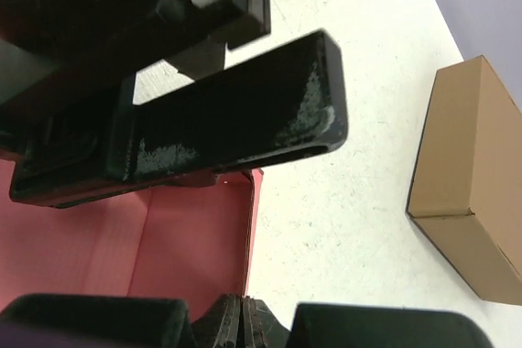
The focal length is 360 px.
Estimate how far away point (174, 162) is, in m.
0.083
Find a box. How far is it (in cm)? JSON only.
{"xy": [473, 190], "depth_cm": 34.3}
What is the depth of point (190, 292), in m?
0.168
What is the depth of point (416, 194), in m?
0.385
